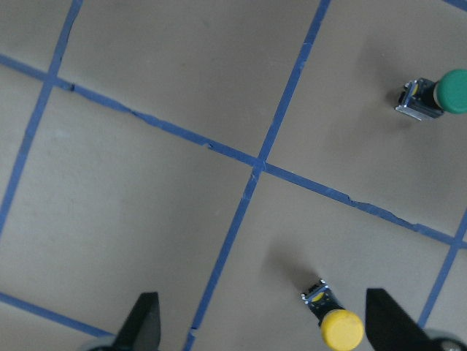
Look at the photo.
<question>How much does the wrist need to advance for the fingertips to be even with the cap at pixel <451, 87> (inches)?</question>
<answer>Approximately 5.6in</answer>
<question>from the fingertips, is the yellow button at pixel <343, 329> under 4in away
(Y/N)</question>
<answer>N</answer>
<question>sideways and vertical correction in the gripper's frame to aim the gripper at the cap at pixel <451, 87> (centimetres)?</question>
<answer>Right 17.2cm; up 11.8cm</answer>
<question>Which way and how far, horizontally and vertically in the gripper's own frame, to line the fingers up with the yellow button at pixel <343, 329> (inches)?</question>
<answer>Right 3.3in; down 3.7in</answer>
